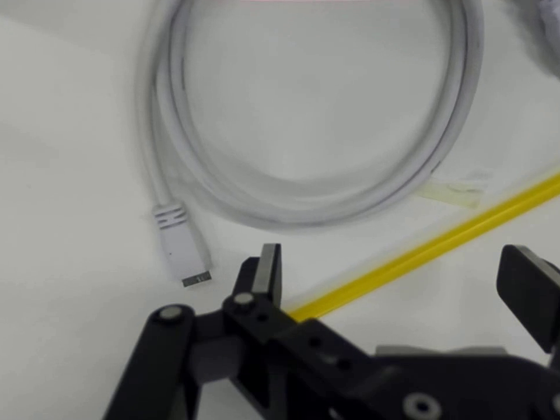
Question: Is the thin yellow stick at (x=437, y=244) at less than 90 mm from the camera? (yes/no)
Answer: no

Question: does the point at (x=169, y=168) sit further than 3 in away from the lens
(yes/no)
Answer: yes

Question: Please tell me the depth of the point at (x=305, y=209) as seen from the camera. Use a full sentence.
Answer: Along the camera's viewing axis, the point at (x=305, y=209) is 17.0 cm out.

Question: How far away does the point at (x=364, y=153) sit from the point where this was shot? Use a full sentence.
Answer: The camera sees the point at (x=364, y=153) at a depth of 16.2 cm.

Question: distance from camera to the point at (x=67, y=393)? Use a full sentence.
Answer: The distance between the lens and the point at (x=67, y=393) is 20.1 cm.

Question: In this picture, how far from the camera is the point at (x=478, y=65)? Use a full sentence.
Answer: Seen from the camera, the point at (x=478, y=65) lies at a depth of 14.9 cm.

